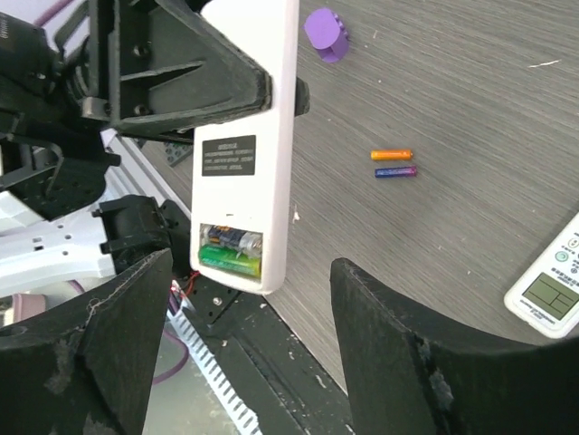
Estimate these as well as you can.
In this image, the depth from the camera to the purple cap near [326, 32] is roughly 48.9 centimetres.
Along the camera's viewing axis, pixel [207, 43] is 16.3 centimetres out.
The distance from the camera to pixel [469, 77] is 42.7 centimetres.
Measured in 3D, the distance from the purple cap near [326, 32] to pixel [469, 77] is 17.7 centimetres.
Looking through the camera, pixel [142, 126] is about 18.2 centimetres away.
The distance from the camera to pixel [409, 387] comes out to 7.6 centimetres.
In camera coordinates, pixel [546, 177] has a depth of 37.4 centimetres.
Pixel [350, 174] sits 46.4 centimetres from the camera.
